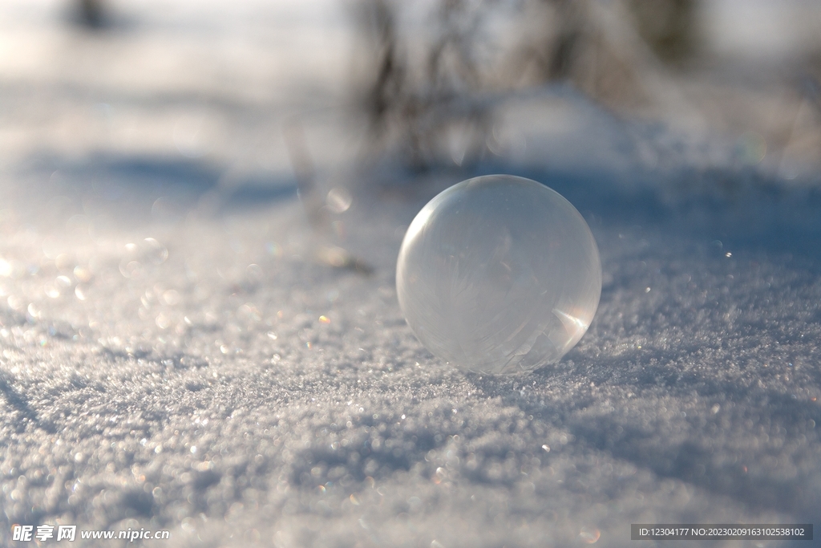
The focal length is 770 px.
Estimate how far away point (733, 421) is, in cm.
19.6
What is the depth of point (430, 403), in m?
0.210
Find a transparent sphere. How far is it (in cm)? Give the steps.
Pixel: (499, 275)
Edge pixels: (397, 269), (600, 280)
Span in the image = √((600 − 397)² + (280 − 269)²) = 203 px
Physical span ≈ 5.5 cm
Distance from the camera = focal length × physical span / span in the image = 770 × 5.5 / 203 = 20.9 cm
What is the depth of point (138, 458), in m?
0.194
